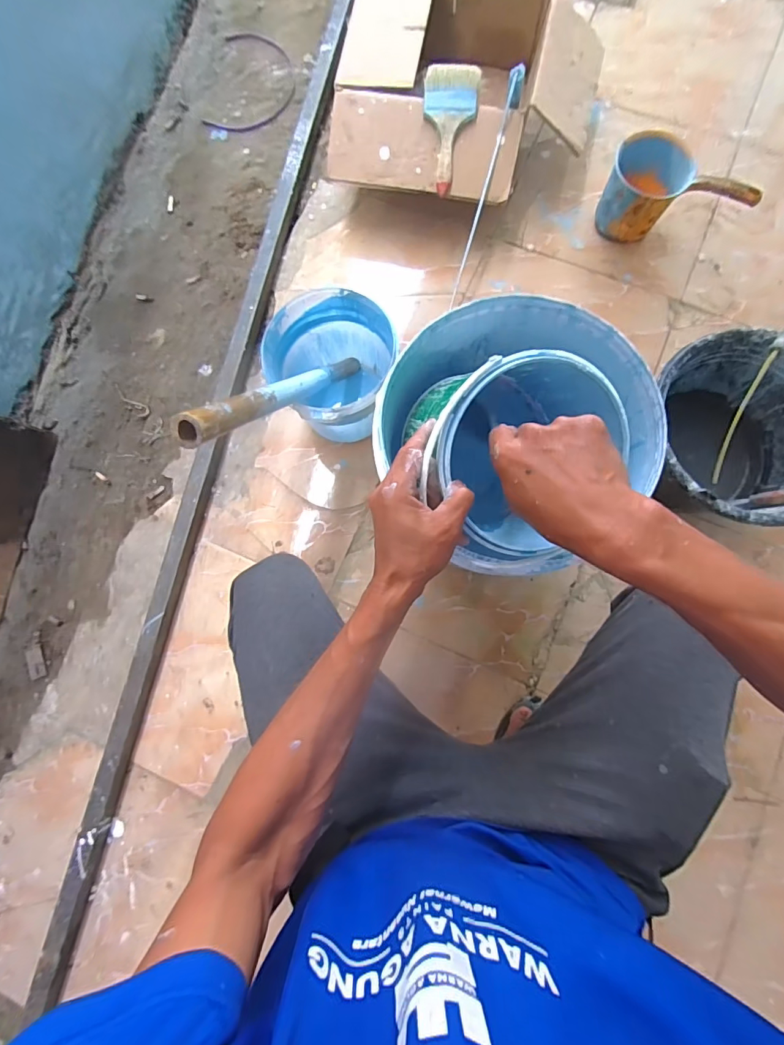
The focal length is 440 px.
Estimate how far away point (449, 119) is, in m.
0.777
